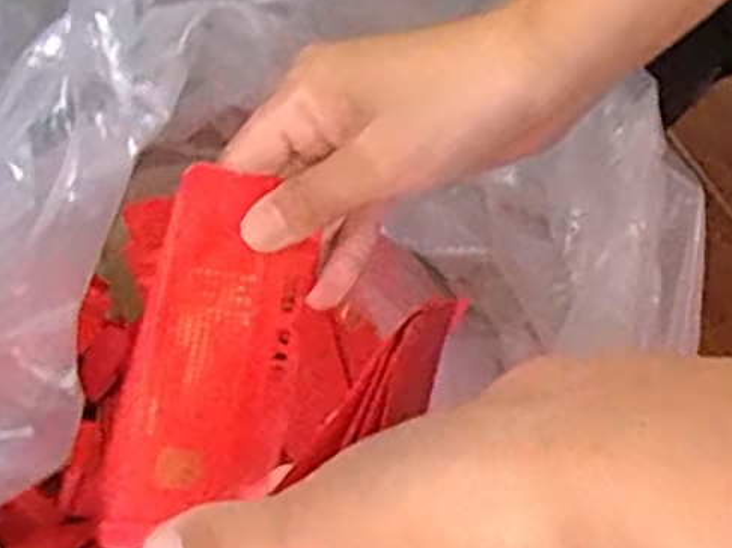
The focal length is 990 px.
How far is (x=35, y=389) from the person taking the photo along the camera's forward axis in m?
0.371

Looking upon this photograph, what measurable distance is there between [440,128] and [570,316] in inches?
5.55

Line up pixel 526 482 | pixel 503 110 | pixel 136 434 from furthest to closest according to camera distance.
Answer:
pixel 136 434
pixel 503 110
pixel 526 482

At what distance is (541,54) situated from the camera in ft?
1.002

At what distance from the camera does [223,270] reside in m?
0.343

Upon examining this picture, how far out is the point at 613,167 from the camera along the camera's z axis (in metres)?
0.399

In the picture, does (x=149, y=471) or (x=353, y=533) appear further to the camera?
(x=149, y=471)

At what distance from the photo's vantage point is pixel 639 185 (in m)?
0.395

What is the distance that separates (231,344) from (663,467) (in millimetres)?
190

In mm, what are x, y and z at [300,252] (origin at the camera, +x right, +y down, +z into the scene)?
(-23, -8, 351)

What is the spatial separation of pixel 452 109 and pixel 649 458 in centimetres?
15.0

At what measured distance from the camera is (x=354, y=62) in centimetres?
32.3

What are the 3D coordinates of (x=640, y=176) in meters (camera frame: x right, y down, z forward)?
(0.110, -0.039, 0.395)

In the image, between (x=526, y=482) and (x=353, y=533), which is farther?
(x=353, y=533)

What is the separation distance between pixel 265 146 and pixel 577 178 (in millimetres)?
146

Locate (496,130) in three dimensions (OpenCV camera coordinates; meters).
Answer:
(0.041, -0.045, 0.311)

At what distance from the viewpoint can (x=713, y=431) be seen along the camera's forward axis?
191 millimetres

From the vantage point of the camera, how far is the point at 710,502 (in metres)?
0.183

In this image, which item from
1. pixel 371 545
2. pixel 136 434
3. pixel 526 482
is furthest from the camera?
pixel 136 434

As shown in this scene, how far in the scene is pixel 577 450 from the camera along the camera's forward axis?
196 mm

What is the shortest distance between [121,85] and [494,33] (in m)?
0.122

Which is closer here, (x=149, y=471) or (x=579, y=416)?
(x=579, y=416)

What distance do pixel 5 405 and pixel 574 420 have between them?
0.806 ft
